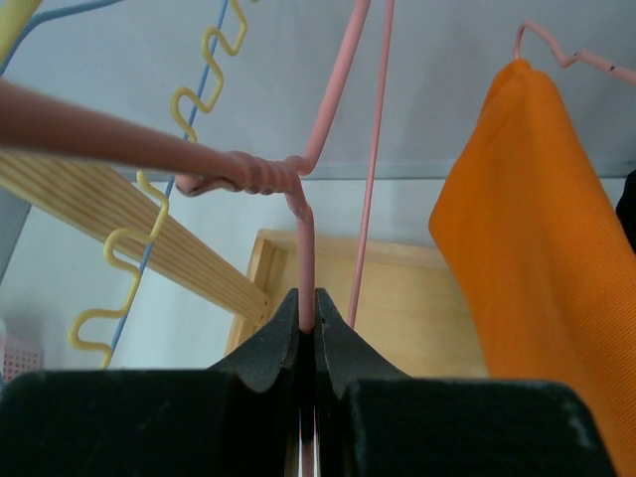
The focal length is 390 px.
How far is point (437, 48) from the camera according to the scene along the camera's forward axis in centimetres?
42.6

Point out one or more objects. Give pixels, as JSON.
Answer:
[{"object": "pink wire hanger", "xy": [303, 248]}]

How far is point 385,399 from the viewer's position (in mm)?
32

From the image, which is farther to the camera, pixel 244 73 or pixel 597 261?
pixel 244 73

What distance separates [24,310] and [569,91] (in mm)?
917

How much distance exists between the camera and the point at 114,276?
680 millimetres

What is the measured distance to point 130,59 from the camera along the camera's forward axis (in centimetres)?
48.6

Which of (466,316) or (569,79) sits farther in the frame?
(466,316)

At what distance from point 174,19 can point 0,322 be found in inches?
19.76

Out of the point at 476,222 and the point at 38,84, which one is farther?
the point at 38,84

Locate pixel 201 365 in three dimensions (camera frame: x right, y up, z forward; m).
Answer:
(-0.178, -0.188, 0.590)

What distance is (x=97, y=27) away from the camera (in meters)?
0.445

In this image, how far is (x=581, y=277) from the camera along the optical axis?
0.632 ft

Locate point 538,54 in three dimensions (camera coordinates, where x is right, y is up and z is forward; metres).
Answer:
(0.240, 0.205, 0.419)

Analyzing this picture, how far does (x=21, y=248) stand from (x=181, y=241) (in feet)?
1.959

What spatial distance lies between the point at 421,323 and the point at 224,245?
341 mm

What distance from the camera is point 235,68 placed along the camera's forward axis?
48.3 centimetres

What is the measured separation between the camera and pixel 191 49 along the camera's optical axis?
1.513 ft
